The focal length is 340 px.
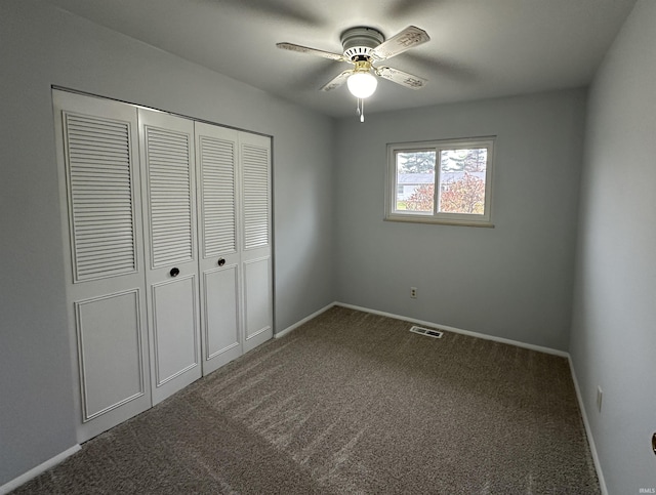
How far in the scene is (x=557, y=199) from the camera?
3096 millimetres

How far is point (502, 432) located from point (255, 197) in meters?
2.67

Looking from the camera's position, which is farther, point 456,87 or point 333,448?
point 456,87

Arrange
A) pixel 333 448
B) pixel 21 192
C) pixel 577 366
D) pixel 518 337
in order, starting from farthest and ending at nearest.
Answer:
pixel 518 337 → pixel 577 366 → pixel 333 448 → pixel 21 192

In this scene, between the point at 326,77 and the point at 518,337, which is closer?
the point at 326,77

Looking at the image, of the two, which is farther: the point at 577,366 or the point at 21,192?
the point at 577,366

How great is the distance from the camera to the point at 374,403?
8.22 feet

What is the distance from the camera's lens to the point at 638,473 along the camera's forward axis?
1.30 metres

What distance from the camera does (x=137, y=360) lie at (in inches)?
91.0

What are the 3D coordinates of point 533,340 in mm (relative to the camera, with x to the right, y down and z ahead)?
(2031, 922, 3344)

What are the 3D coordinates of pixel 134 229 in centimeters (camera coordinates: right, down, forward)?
(-127, -12, 223)

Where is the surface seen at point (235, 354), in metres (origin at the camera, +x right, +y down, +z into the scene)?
(-0.85, 0.98, 3.11)

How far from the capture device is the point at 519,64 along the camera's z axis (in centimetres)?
242

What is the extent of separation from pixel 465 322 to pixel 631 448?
91.3 inches

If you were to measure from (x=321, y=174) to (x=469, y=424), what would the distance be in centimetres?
297

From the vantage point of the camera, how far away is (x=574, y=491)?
5.72 ft

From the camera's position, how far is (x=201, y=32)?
2.00 meters

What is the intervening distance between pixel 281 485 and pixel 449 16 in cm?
263

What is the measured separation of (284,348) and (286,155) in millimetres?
1972

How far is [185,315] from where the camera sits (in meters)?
2.63

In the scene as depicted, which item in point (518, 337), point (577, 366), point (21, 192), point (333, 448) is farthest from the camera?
point (518, 337)

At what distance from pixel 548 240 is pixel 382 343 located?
1866mm

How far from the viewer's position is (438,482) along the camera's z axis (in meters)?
1.81
